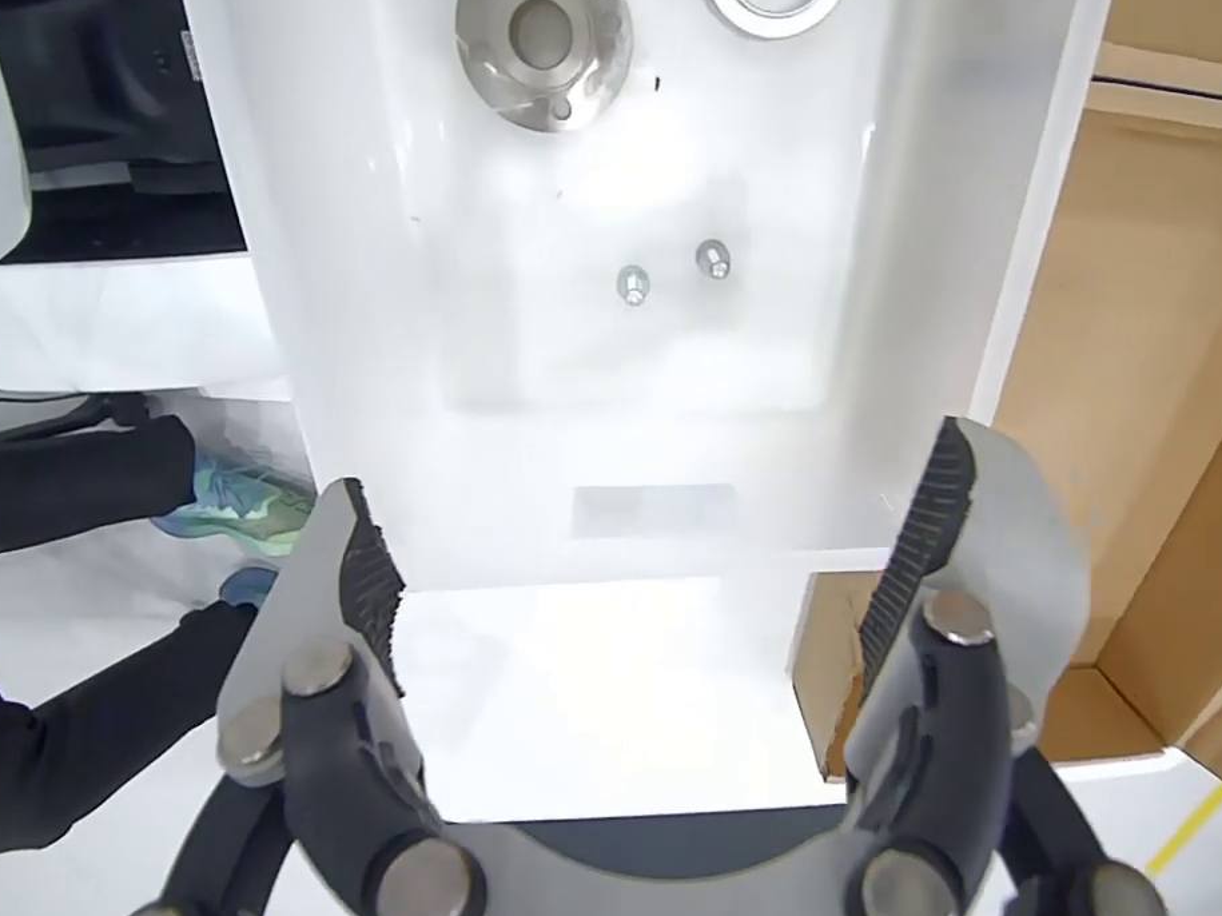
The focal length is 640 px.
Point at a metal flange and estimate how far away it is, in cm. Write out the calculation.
Position in the image: (540, 28)
Endpoints: (456, 31), (632, 31)
Size in the image = 632 - 456 = 176 px
Real size ≈ 5.5 cm
Distance = focal length * real size / size in the image = 640 * 5.5 / 176 = 20.0 cm
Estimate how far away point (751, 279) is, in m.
0.257
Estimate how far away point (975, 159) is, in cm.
18.2
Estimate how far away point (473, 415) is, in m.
0.281
